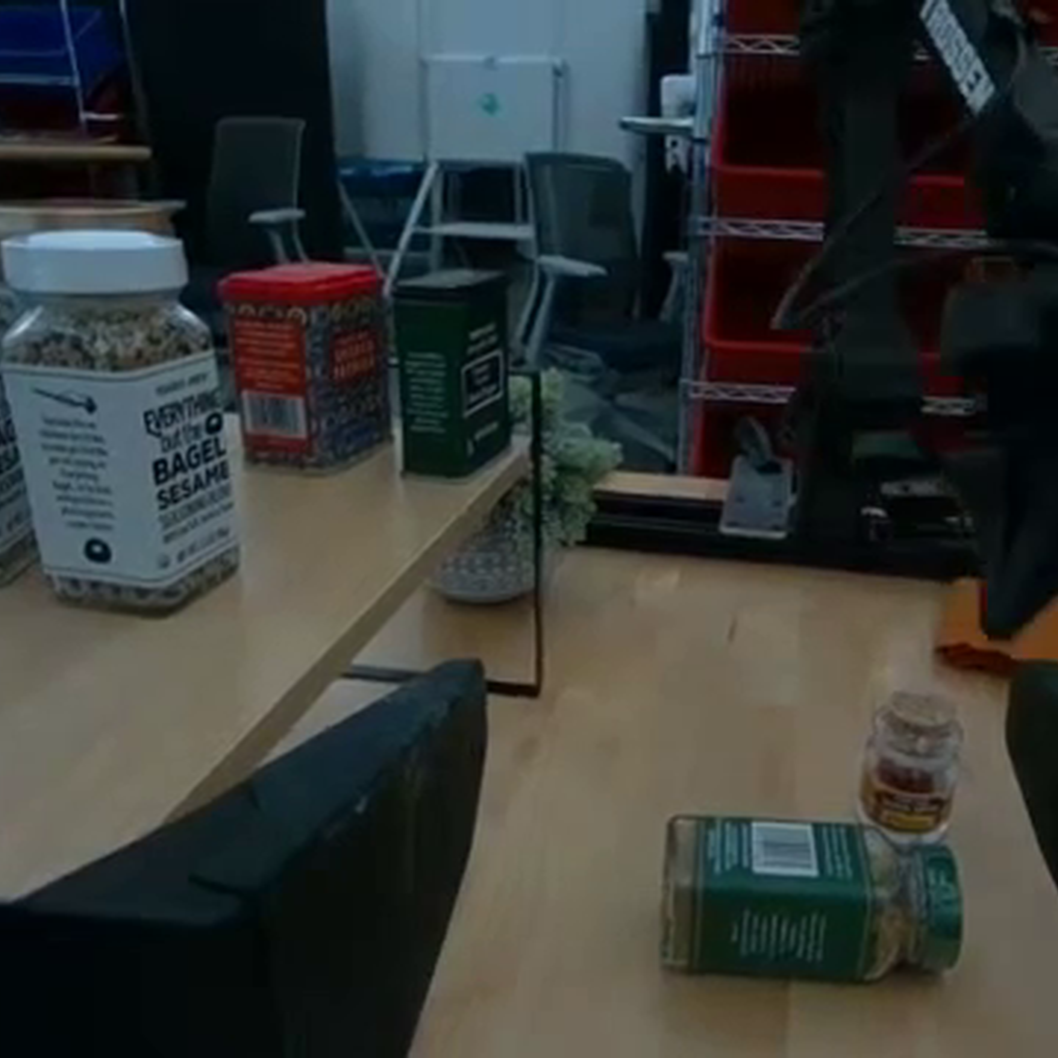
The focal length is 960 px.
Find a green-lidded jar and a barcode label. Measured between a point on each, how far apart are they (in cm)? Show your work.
Green-lidded jar: pixel (812, 900), depth: about 33.3 cm
Barcode label: pixel (780, 839), depth: about 35.6 cm
Offset across the image: about 1.7 cm
Depth offset = 35.6 - 33.3 = 2.3 cm
Straight-line distance = sqrt(offset across the image^2 + depth offset^2) = sqrt(1.7^2 + 2.3^2) = 2.9 cm
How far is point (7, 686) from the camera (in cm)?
24.6
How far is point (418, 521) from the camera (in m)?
0.36
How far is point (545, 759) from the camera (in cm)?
47.1
